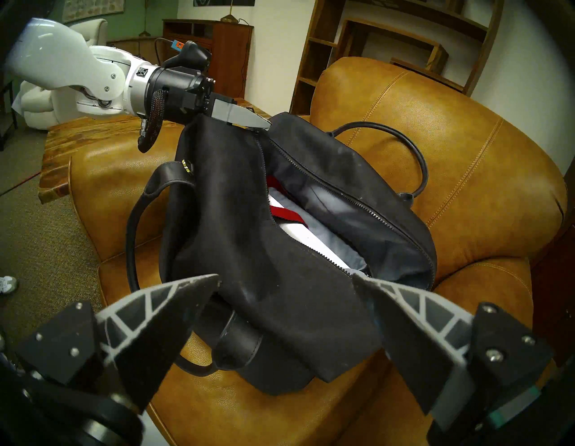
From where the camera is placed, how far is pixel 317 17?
1292mm

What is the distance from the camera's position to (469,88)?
2.881 feet

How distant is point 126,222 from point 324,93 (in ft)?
2.15

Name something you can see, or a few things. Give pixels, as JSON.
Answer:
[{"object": "zipper", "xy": [351, 199]}]

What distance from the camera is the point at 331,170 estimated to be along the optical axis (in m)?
0.30

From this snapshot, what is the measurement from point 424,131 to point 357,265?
0.39m

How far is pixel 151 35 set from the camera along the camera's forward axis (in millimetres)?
2862

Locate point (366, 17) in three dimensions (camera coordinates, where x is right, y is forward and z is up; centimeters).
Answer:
(57.1, 126.4, 140.1)

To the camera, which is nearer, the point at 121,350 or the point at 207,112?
the point at 121,350

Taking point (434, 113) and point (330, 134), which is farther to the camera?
point (434, 113)

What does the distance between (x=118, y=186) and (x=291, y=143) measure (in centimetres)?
34.6

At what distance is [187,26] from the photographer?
2467 mm

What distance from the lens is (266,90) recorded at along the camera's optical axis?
221.9 cm

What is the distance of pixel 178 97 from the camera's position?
0.800ft

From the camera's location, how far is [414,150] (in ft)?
1.57

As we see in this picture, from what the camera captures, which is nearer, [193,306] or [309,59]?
[193,306]

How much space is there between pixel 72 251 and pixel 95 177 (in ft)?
2.64

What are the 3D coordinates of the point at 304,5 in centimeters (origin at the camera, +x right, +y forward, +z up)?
(16.4, 153.1, 178.1)
